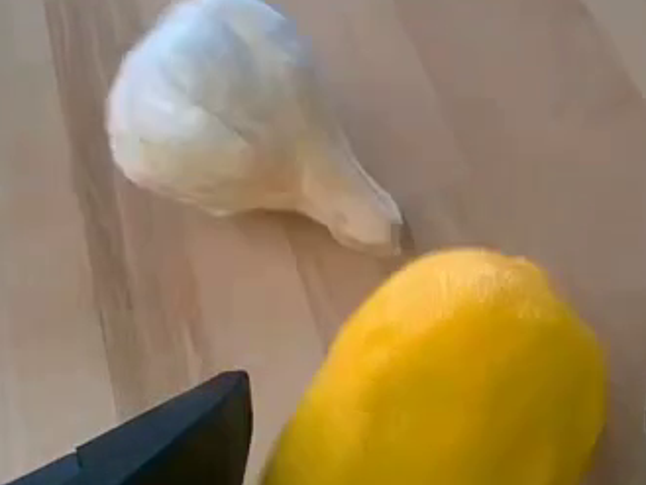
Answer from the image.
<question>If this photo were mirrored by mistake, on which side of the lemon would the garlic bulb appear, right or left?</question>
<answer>Right</answer>
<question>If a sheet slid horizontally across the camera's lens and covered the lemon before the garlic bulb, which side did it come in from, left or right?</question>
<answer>Right</answer>
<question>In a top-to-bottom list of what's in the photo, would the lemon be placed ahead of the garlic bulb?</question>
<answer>No</answer>
